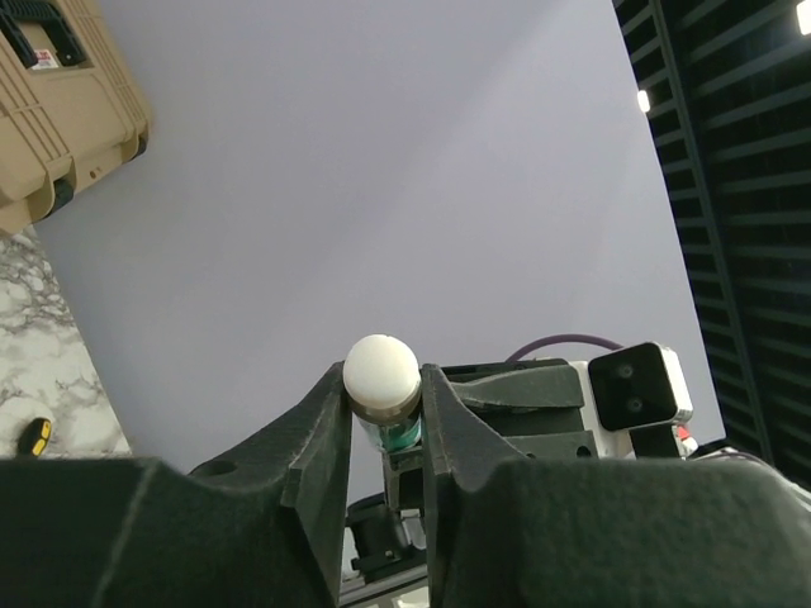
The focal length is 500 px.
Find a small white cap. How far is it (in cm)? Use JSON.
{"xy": [382, 367], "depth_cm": 12.9}
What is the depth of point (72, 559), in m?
0.04
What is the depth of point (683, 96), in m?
2.32
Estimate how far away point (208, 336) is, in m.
0.81
